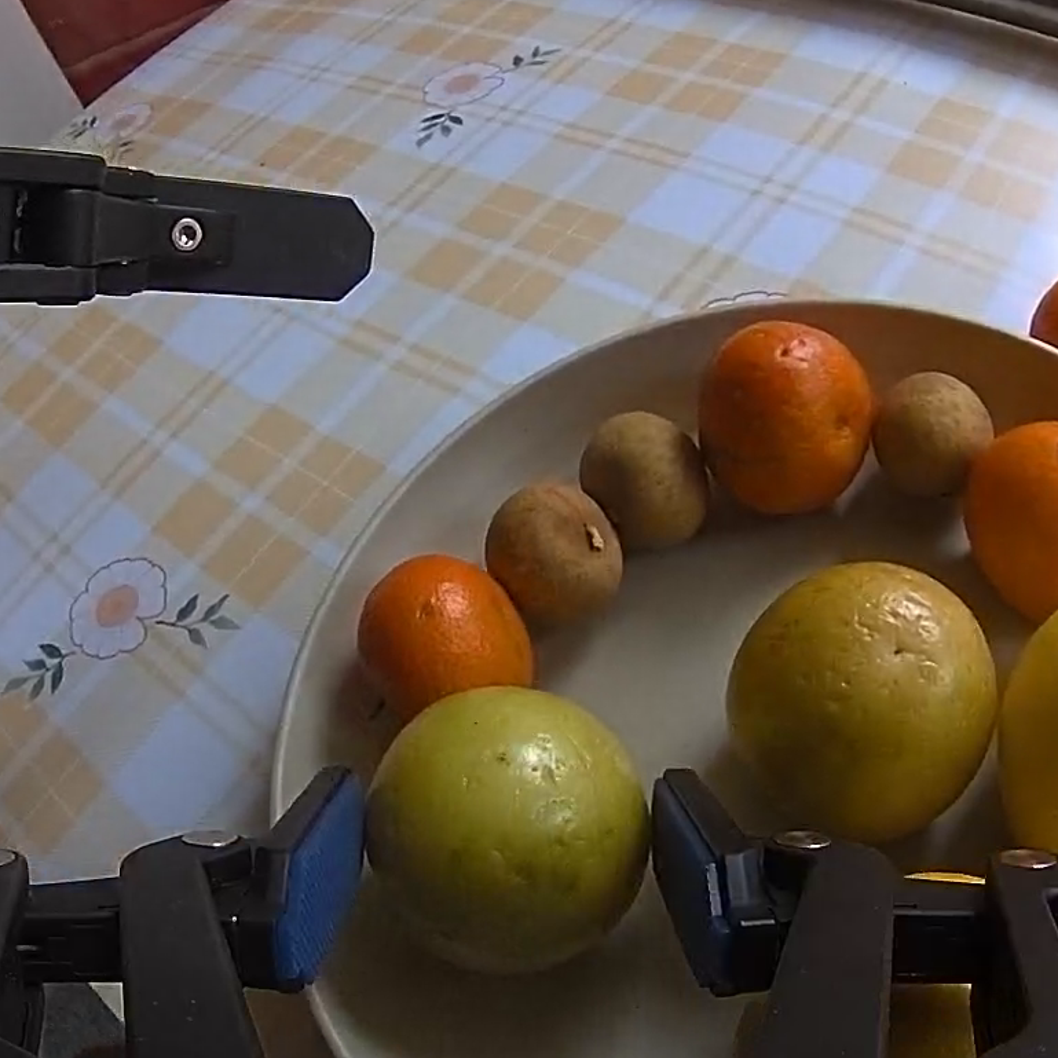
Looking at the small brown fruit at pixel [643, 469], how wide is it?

The small brown fruit at pixel [643, 469]: about 2.3 centimetres.

